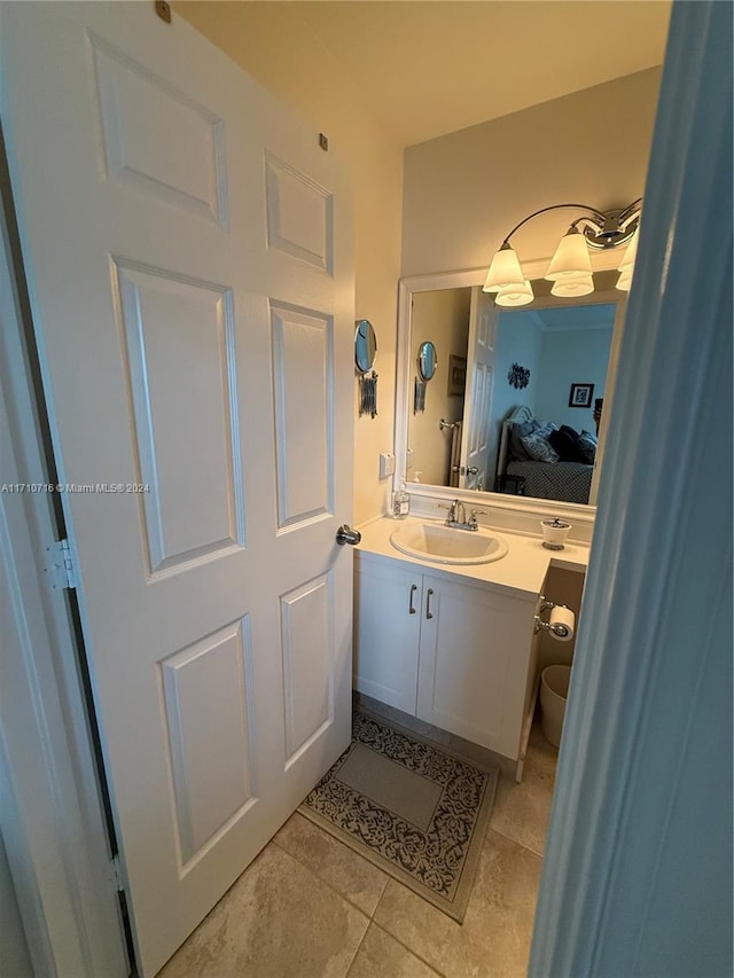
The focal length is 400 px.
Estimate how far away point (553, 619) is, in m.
1.252
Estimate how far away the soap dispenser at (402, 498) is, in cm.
197.2
